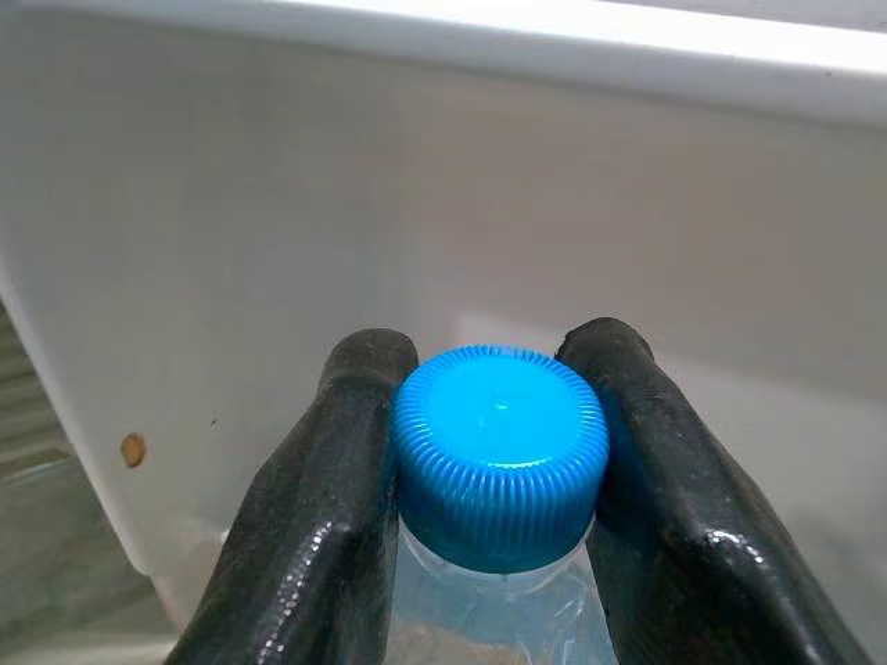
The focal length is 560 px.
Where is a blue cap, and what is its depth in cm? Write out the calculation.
Location: (501, 428)
Opposite edges: (501, 347), (501, 572)
Size in the image = 572 - 347 = 225 px
True size ≈ 3.1 cm
Distance from the camera = focal length × true size / size in the image = 560 × 3.1 / 225 = 7.7 cm
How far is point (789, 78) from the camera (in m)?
0.099
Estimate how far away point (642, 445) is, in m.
0.064
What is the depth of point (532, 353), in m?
0.083
